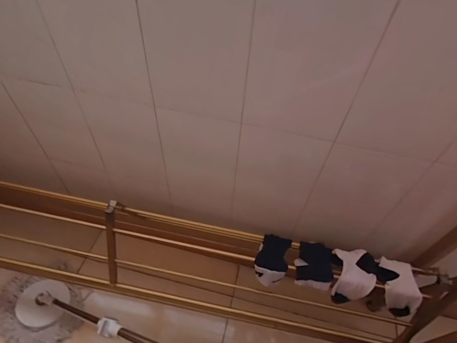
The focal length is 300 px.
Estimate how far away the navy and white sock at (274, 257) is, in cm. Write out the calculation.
Opposite edges: (279, 236), (264, 286)
True size: about 13.0 cm
Size in the image = sqrt((279 - 264)^2 + (286 - 236)^2) = 52 px
Depth = focal length * true size / size in the image = 300 * 13.0 / 52 = 75.0 cm
